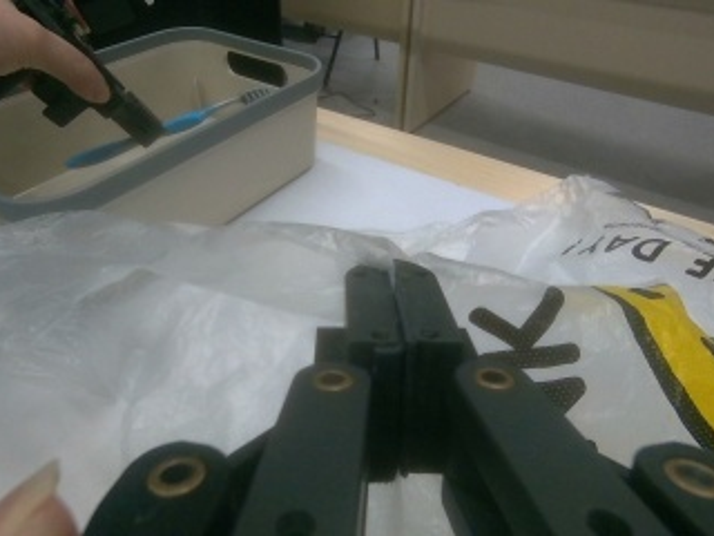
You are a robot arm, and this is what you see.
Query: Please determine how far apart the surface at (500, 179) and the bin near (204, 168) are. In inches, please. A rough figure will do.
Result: About 11 inches
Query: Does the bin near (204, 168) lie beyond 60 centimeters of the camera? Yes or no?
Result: No
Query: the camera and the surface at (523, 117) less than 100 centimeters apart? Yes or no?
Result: No
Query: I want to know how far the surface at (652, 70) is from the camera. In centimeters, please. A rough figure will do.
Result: About 135 centimeters
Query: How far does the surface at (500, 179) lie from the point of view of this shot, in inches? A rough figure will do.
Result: About 19 inches
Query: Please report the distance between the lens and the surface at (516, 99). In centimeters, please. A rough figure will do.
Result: About 220 centimeters
